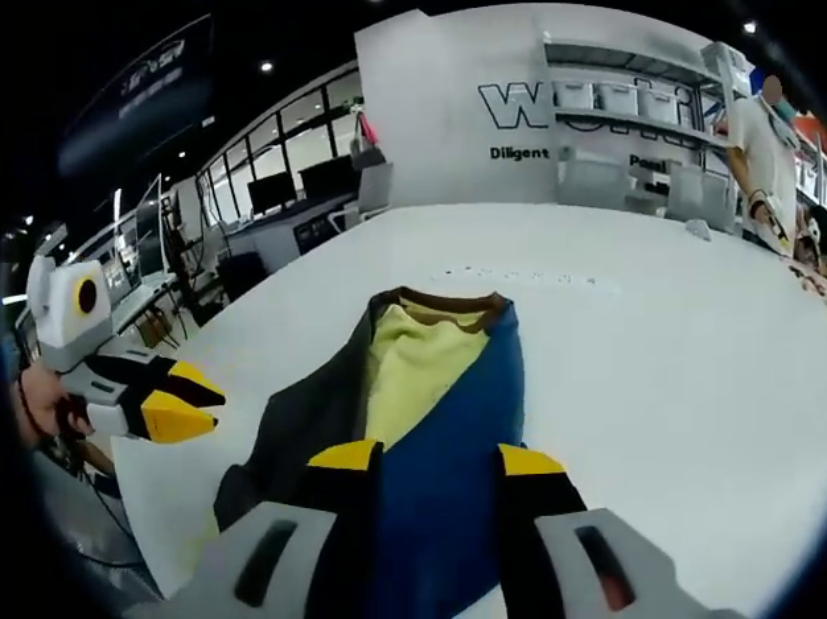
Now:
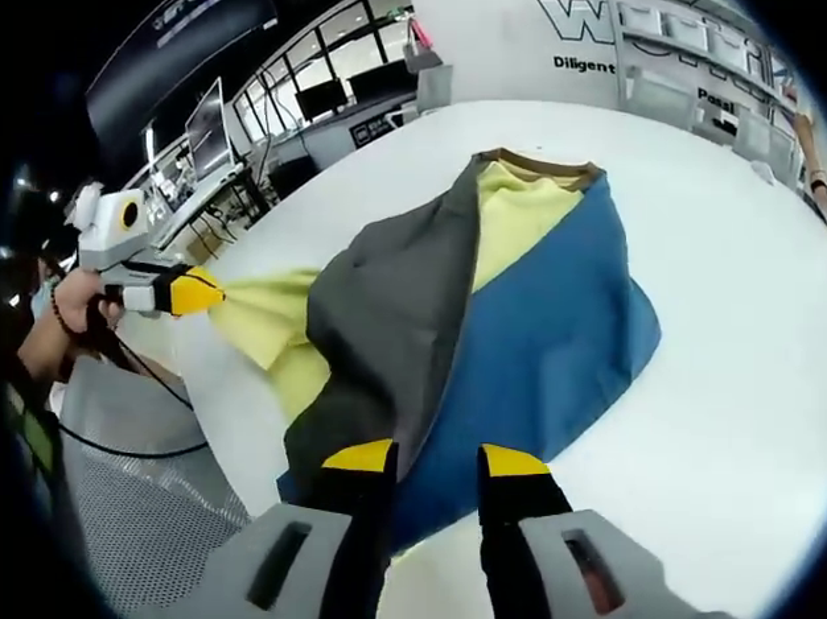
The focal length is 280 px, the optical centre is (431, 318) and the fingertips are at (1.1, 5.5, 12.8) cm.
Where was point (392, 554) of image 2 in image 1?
out of view
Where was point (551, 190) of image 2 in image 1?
[452, 335]
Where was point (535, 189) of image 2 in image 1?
[435, 335]
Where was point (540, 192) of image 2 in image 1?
[441, 338]
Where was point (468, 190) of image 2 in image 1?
[353, 356]
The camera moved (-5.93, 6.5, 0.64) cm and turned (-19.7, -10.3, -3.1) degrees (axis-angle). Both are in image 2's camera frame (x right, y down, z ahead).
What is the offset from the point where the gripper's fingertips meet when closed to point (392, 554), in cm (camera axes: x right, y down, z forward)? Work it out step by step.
Same point in image 1: out of view, so can't triangulate
Depth ~ 10.8 cm
Right of the camera ~ -2.1 cm
Down from the camera ~ 12.5 cm
From the fingertips = (right, down, depth) - fingertips = (-2.1, 12.5, 10.8) - (1.1, 5.5, 12.8) = (-3.2, 7.0, -2.0) cm
Between the fingers? no
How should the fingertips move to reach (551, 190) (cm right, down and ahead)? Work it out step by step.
Same point in image 1: (452, 335)
Lens distortion: too large to triangulate
Depth ~ 26.2 cm
Right of the camera ~ 13.2 cm
Down from the camera ~ -14.0 cm
From the fingertips = (right, down, depth) - fingertips = (13.2, -14.0, 26.2) - (1.1, 5.5, 12.8) = (12.1, -19.5, 13.4) cm
Between the fingers? no
